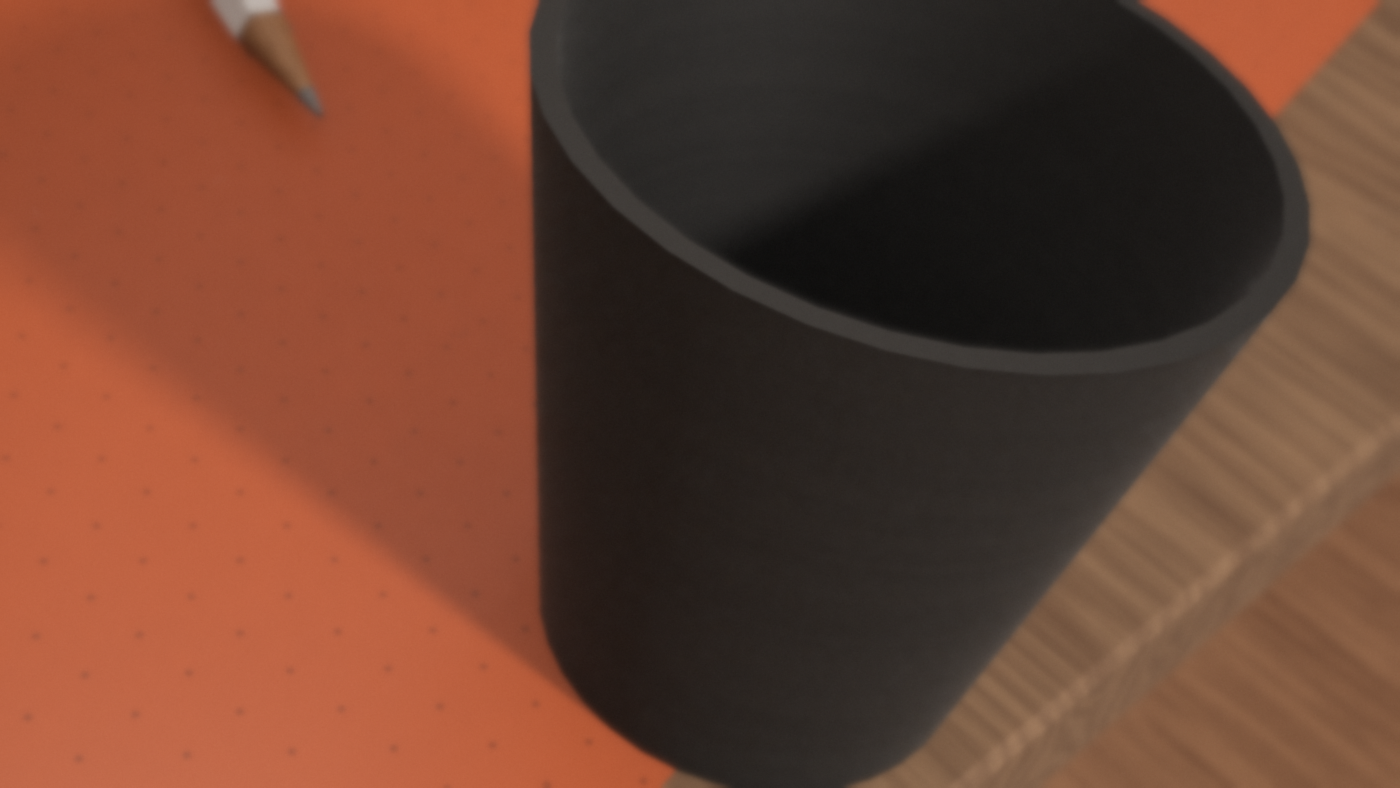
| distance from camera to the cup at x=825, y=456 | 177 millimeters |
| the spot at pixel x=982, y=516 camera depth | 184 millimeters |
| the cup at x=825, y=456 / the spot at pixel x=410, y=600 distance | 86 millimeters |
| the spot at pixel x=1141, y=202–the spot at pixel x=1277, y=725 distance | 1172 millimeters |
